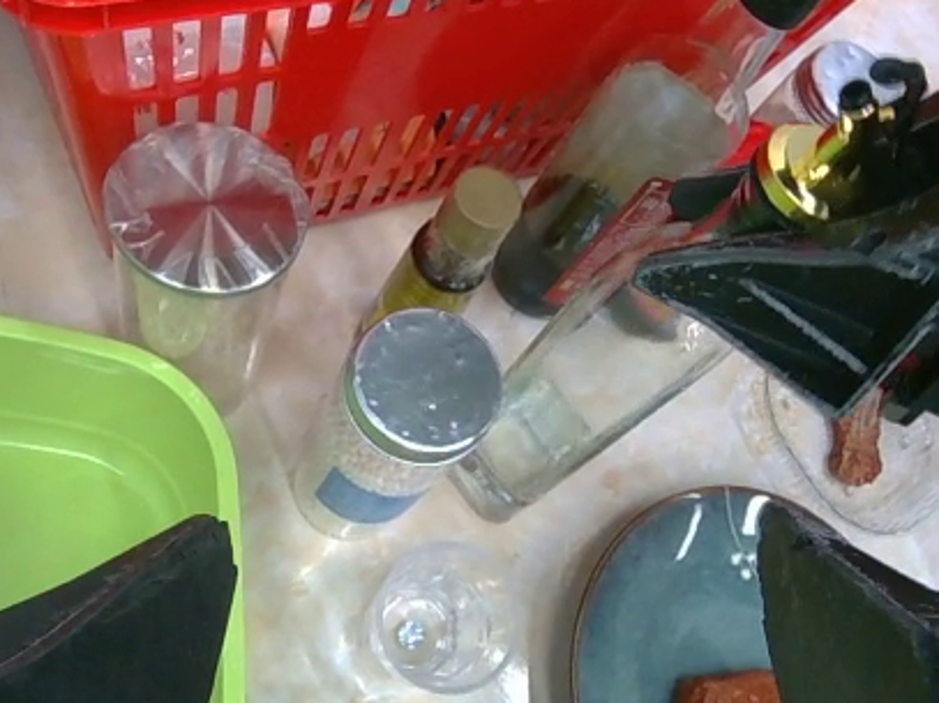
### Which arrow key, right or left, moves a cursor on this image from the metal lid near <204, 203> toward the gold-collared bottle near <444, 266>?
Right

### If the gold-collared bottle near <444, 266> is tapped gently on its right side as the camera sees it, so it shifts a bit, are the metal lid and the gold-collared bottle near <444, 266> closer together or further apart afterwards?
Closer together

